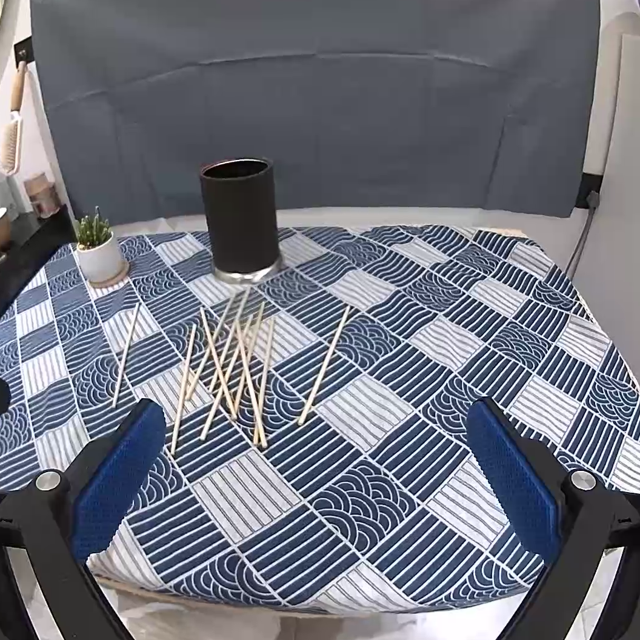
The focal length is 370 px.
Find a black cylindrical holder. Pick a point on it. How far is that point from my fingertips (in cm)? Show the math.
Where the fingertips would meet: at (314, 400), depth ≈ 12.9 cm
Black cylindrical holder: at (236, 188), depth ≈ 47.4 cm
Forward = object depth - fingertip depth = 47.4 - 12.9 = 34.5 cm
Right of the fingertips ≈ -10.0 cm
Down from the fingertips ≈ -18.2 cm
Distance = √(forward² + right² + down²) = √(34.5² + (-10.0)² + (-18.2)²) = 40.3 cm
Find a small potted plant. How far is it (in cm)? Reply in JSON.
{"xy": [101, 262], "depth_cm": 53.7}
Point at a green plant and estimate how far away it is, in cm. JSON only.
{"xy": [94, 228], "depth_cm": 52.6}
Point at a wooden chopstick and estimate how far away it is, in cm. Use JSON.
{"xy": [320, 376], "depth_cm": 40.3}
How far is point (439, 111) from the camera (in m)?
0.602
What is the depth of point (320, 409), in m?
0.373
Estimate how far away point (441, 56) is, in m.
0.537
